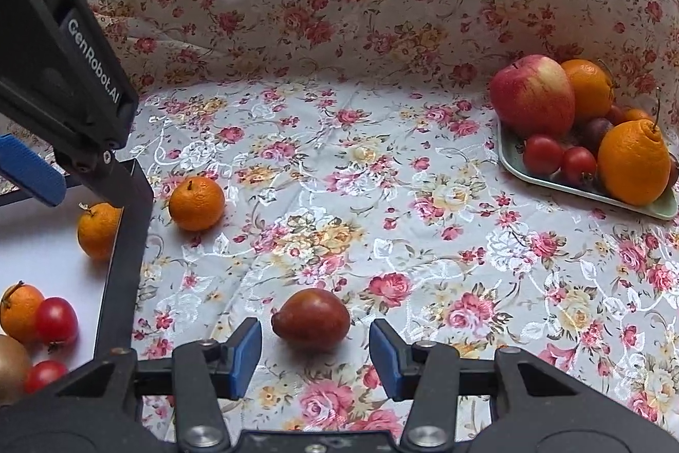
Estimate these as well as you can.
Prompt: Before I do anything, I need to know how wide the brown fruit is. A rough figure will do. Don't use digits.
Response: four centimetres

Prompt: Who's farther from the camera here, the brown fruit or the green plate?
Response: the green plate

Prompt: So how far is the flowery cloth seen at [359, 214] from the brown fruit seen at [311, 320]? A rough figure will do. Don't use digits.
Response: ten centimetres

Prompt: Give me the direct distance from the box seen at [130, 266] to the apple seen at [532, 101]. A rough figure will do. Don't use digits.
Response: thirty-two centimetres

